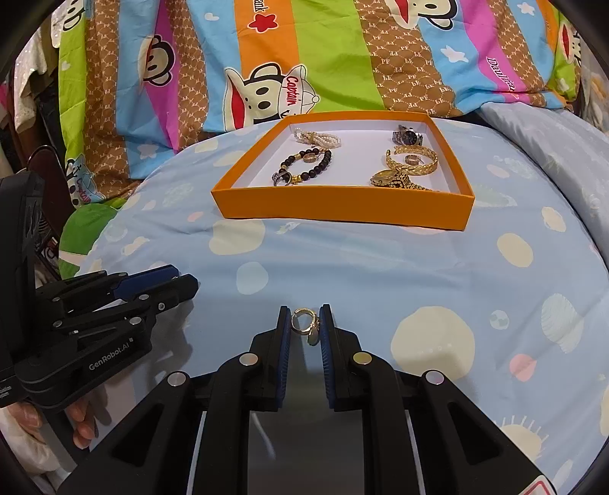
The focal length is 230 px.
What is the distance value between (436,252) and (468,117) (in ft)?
1.236

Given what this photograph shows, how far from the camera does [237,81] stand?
0.384 m

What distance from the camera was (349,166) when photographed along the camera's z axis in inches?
9.04

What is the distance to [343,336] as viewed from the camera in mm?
90

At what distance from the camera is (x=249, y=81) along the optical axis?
15.27 inches

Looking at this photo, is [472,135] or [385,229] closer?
[385,229]

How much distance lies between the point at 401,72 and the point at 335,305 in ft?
1.598

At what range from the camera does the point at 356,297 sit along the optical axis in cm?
13.4

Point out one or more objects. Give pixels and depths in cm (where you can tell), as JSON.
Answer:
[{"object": "quilt", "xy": [418, 267], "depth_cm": 13.8}, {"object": "green cushion", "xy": [83, 232]}]

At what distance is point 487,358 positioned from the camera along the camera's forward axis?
0.089m

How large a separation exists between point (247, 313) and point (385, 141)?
0.253 metres

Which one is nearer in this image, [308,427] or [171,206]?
[308,427]

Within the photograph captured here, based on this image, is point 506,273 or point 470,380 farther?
point 506,273

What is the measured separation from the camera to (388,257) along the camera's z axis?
0.147 meters

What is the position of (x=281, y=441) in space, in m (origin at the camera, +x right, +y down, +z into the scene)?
(-0.012, 0.090, 0.088)

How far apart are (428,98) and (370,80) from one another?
0.126m

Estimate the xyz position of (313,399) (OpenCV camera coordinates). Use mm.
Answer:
(4, 70, 100)

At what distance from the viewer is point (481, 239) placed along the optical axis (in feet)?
0.457
